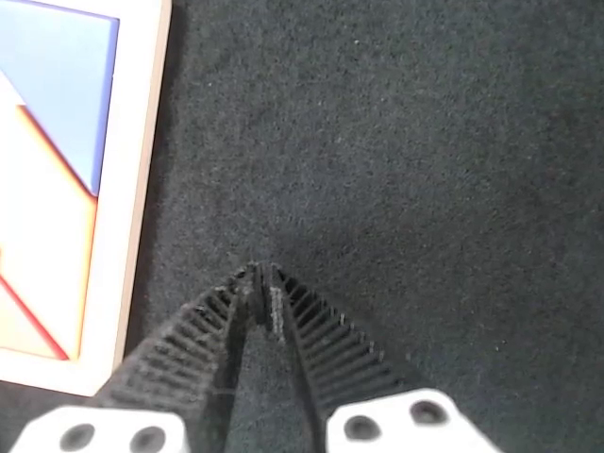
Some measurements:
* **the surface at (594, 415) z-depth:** 0.141 m
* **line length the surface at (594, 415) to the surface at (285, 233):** 0.119 m
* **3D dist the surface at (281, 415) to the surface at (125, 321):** 0.059 m
